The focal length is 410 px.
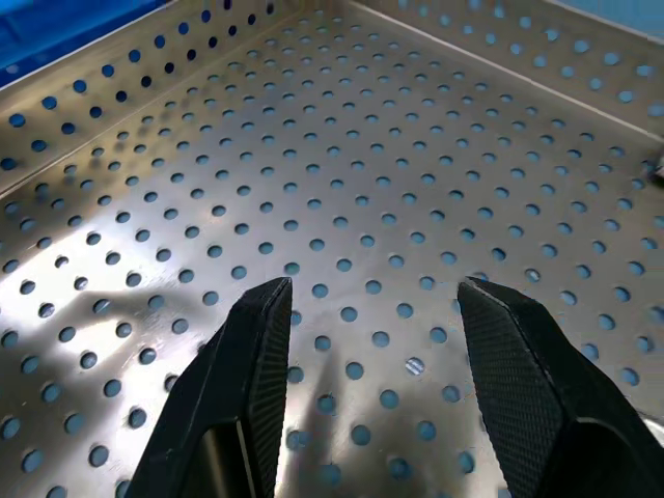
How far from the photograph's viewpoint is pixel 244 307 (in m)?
0.08

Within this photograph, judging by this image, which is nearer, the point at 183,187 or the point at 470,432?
the point at 470,432

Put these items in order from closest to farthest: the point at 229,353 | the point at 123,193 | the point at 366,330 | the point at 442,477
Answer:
1. the point at 229,353
2. the point at 442,477
3. the point at 366,330
4. the point at 123,193

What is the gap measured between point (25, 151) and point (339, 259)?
0.15m

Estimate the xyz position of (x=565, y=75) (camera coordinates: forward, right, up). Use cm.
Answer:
(21.1, 12.6, 9.0)

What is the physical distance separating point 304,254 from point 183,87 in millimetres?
129

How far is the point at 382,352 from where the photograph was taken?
0.15 meters

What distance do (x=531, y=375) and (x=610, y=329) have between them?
0.370ft

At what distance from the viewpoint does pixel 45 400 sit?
141mm

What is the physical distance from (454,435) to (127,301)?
0.425 ft

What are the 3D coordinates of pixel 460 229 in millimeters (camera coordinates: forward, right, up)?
(173, 57, 8)

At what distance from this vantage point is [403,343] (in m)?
0.15

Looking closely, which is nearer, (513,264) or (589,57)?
(513,264)

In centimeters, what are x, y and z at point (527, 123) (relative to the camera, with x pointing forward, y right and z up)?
(20.5, 10.2, 6.3)

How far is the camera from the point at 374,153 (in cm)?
19.7

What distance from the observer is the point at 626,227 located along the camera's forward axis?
6.79 inches

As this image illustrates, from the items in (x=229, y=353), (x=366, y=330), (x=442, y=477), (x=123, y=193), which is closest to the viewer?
(x=229, y=353)

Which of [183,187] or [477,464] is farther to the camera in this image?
[183,187]

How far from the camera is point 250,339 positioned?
0.234 feet

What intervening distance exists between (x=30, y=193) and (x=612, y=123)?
28.6 cm

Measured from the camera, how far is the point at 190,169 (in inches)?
7.65

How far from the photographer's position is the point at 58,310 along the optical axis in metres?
0.16

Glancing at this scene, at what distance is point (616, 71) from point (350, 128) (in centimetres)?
13.3
